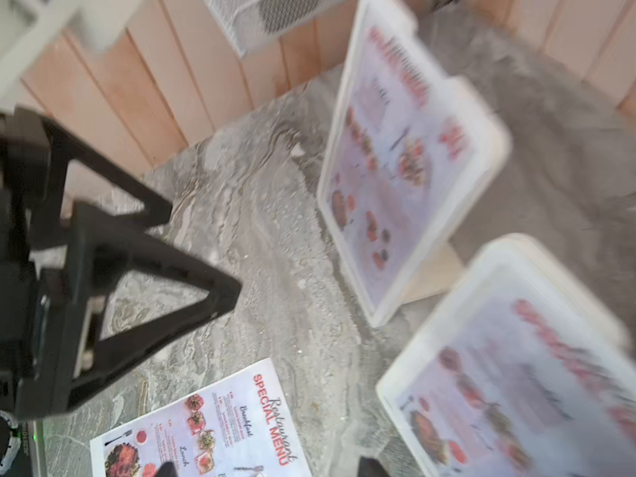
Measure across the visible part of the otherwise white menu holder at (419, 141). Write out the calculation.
Physical size ≈ 21.2 cm
Edge pixels: (378, 326), (437, 62)
Apparent size = sqrt((437 - 378)^2 + (326 - 62)^2) = 271 px
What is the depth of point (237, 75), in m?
0.530
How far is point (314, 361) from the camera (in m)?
0.374
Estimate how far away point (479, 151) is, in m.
0.207
